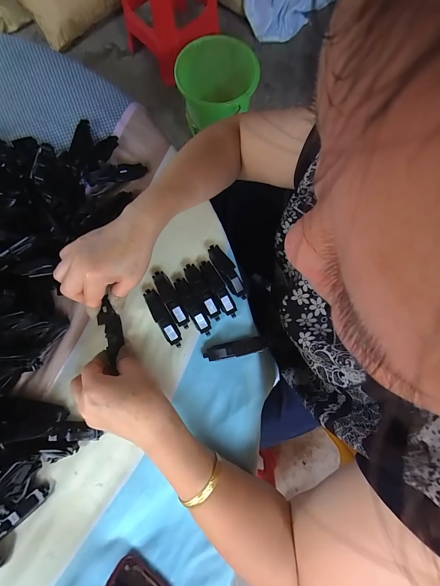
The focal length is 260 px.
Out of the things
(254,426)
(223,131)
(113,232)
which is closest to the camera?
(113,232)

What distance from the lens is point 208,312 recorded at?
33.1cm

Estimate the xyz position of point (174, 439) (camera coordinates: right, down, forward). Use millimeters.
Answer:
(-43, 138, 244)

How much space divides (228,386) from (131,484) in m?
0.152

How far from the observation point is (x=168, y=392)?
12.53 inches

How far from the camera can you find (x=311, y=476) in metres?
1.073

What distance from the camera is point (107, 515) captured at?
287 millimetres

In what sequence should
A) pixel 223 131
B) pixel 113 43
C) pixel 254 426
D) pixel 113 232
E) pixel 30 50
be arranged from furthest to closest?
pixel 113 43, pixel 30 50, pixel 223 131, pixel 254 426, pixel 113 232

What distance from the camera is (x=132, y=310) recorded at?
0.337 meters

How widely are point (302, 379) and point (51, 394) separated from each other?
0.339m

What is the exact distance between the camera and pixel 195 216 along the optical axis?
1.188ft

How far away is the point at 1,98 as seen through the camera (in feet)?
1.518

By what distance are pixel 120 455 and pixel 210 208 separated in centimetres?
33.2

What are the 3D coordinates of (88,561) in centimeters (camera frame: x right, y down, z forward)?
(-14.2, 29.1, 28.3)

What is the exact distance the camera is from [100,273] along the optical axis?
0.268 meters

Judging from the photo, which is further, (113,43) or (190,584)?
(113,43)

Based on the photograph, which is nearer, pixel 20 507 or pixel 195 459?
pixel 195 459

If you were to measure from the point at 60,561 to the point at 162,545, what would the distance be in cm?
11.1

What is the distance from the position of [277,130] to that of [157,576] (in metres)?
0.530

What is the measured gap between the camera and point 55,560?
11.21 inches

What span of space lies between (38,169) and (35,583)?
18.94 inches

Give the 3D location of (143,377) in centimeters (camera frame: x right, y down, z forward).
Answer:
(-8.0, 8.8, 27.3)

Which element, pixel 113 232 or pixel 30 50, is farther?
pixel 30 50
